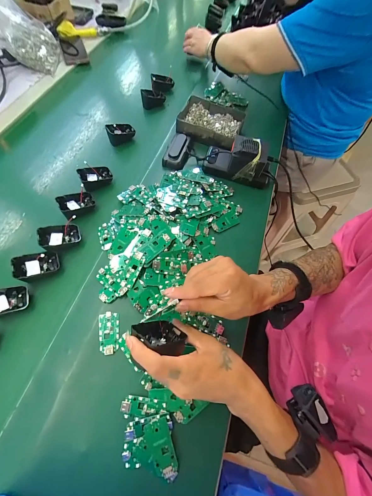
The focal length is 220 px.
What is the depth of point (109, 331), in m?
0.362
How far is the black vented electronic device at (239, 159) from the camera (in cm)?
50.2
